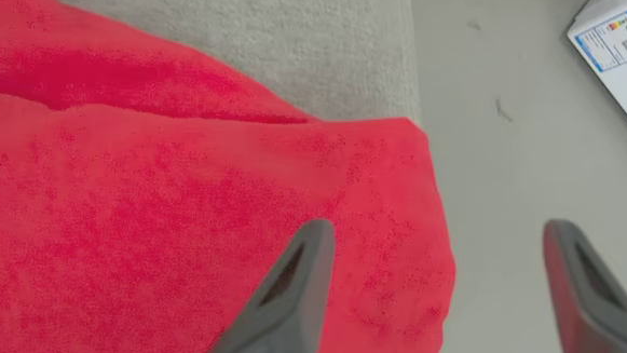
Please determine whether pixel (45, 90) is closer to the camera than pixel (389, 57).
Yep.
